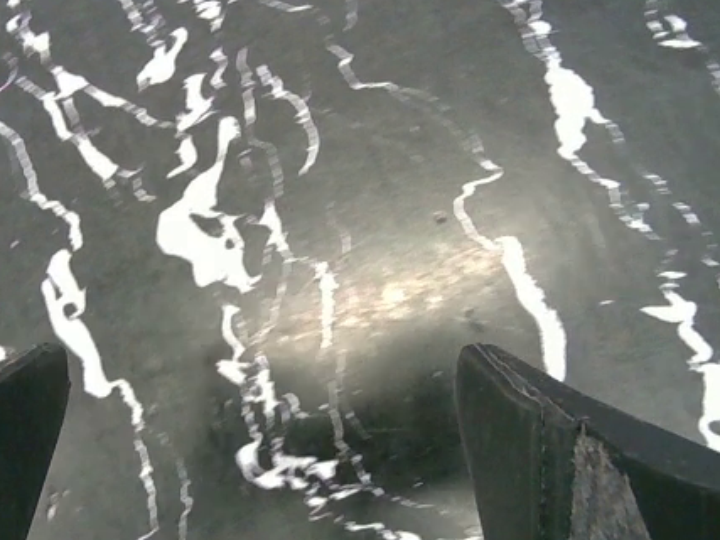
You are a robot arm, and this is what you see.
distance camera point (339,27)
I need it in centimetres. Roughly is fine. Don't use digits. -> twenty-two centimetres
What's the depth of point (550,284) in this frame, in centimetres? Roughly is fine. Don't use digits. -> twenty-one centimetres
Which object, point (685,54) or point (31,407), has more distance to the camera? -> point (685,54)
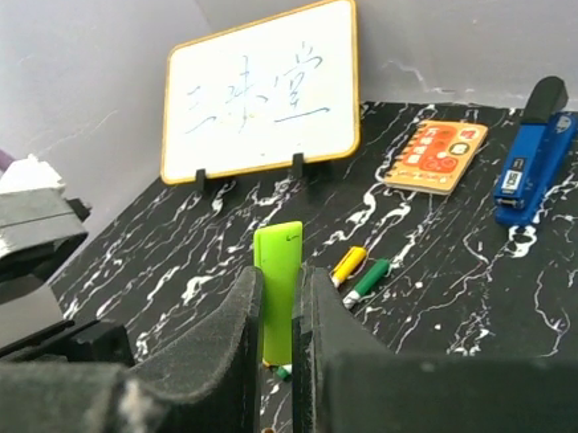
distance camera point (313,45)
I need it in centimetres. Roughly is fine. Don't use digits. -> sixty-five centimetres
What's the depth of point (129,11) in this frame, in centimetres? Roughly is fine. Don't use digits. -> seventy-seven centimetres
Which object, point (203,405) or point (65,119), has more distance to the camera? -> point (65,119)
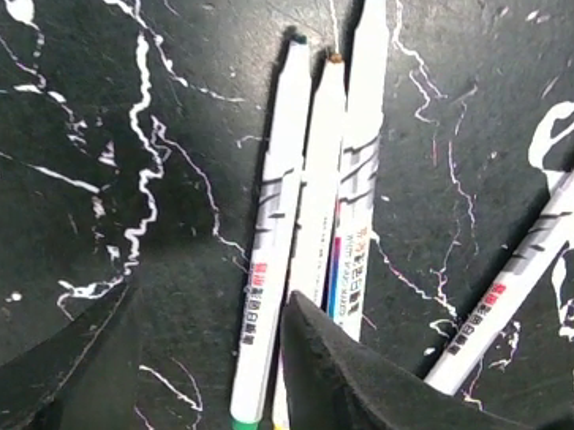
distance camera point (500,46)
I need it in centimetres. Roughly is fine. Don't use digits. -> seventeen centimetres
What's the depth of point (97,196) in this frame, in centimetres? Roughly is fine. Don't use digits. -> sixteen centimetres
Which object, point (230,345) or point (81,5), has more distance to the camera? -> point (230,345)
